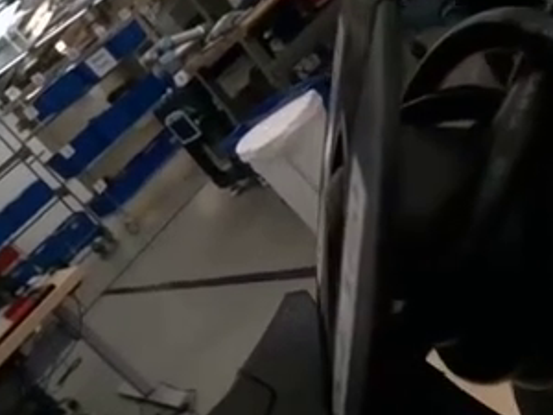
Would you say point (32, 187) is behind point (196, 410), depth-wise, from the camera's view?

yep

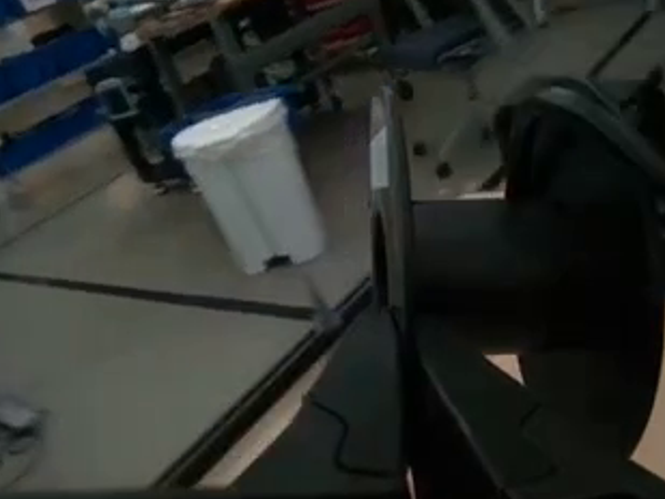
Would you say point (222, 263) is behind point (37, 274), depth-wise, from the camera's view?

nope

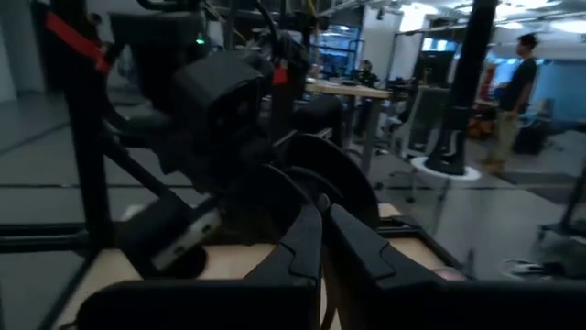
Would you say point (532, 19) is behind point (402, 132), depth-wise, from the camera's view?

yep

